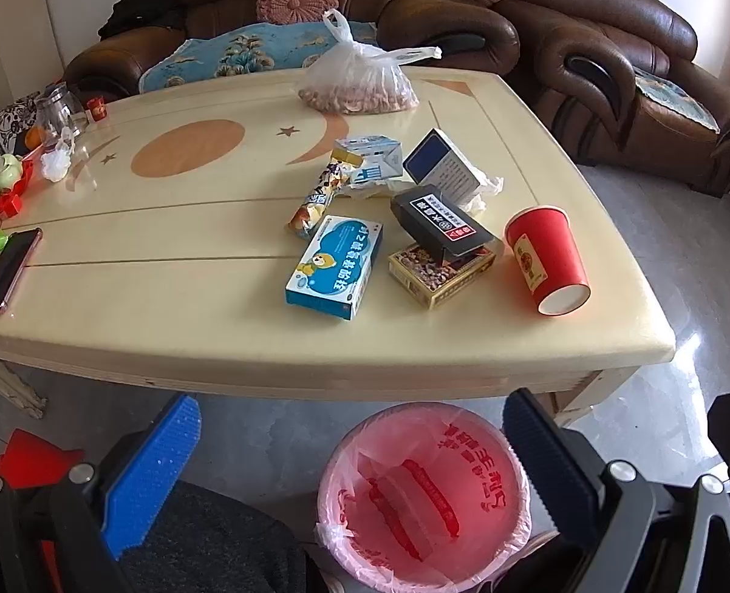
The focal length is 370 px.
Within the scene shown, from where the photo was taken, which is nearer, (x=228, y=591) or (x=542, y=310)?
(x=228, y=591)

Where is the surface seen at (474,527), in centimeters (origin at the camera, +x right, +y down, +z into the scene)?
(16.9, 35.2, 47.3)

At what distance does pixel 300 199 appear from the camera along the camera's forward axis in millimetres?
432

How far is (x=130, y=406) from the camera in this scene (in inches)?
28.77

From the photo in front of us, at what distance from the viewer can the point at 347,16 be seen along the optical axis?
1.321 metres

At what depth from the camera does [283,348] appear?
0.306m

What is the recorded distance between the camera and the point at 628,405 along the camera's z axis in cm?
71.5

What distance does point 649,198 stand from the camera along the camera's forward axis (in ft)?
4.098

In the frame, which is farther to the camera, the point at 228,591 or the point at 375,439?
the point at 375,439

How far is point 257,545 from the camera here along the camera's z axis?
30.7 cm

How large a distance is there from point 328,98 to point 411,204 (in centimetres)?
36.2

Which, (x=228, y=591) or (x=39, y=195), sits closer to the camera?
(x=228, y=591)

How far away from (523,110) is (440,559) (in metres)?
0.818

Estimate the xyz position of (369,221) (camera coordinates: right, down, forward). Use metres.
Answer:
(0.005, -0.076, 0.374)

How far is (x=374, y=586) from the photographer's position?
0.324 metres

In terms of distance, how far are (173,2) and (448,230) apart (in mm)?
1909

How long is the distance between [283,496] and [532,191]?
0.670 meters

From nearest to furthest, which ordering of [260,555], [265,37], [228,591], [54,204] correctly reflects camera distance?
[228,591], [260,555], [54,204], [265,37]

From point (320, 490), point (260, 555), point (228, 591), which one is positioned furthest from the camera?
point (320, 490)

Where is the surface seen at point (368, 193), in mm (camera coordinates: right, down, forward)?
(4, -118, 420)

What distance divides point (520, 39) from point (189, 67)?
128.4cm

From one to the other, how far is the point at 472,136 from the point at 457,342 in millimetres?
384

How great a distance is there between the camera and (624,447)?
0.652 meters
